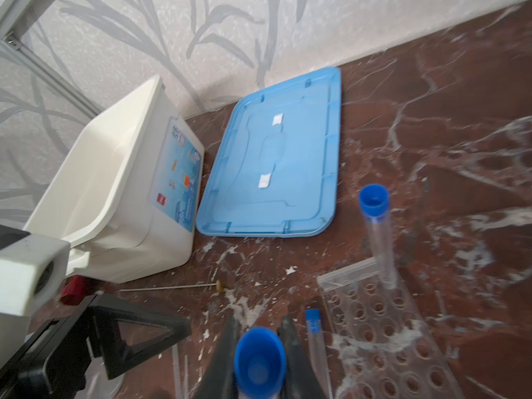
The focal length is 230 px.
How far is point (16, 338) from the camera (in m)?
0.139
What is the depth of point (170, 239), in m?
0.365
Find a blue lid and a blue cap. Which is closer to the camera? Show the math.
Blue lid: at (281, 136), depth ≈ 44.7 cm
Blue cap: at (260, 362), depth ≈ 7.1 cm
Compare the depths: 7.1 < 44.7
Answer: blue cap
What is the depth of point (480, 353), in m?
0.194
